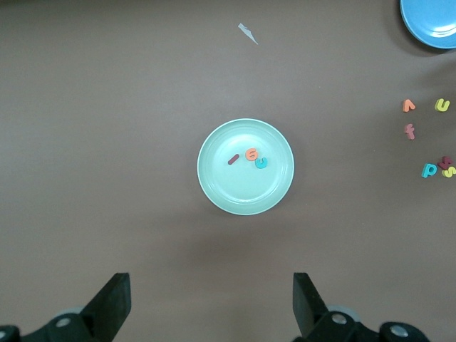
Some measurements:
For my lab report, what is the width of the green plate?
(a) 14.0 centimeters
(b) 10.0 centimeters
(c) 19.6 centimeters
c
